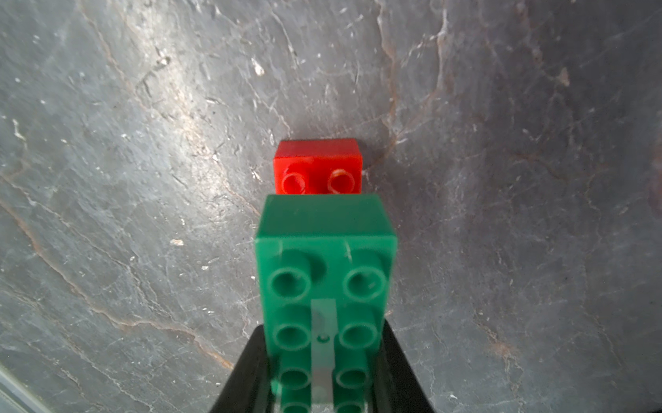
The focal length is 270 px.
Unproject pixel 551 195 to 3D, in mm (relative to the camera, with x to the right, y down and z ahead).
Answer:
(106, -6, 136)

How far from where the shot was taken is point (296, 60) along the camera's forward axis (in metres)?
0.101

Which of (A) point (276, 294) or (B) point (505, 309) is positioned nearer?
(A) point (276, 294)

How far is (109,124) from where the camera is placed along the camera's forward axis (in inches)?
4.17

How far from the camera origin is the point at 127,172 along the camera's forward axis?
0.379 feet

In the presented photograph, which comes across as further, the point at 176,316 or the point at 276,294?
the point at 176,316

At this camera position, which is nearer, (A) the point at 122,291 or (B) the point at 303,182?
(B) the point at 303,182

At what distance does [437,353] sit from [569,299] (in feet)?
0.261

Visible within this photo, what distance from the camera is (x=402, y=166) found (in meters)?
0.123

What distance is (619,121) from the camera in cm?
12.3

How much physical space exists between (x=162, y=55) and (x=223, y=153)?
4.1 cm

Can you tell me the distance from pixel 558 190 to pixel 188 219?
0.180 meters

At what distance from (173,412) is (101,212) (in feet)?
0.501

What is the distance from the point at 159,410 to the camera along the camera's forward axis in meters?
0.188

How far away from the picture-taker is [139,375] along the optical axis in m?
0.175

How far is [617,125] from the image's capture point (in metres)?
0.124

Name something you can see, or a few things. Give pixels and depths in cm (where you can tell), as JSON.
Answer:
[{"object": "red brick", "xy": [319, 166], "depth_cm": 9.5}, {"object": "green brick", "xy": [324, 253]}]

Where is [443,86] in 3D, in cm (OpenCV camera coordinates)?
(4.6, -4.7, 11.1)
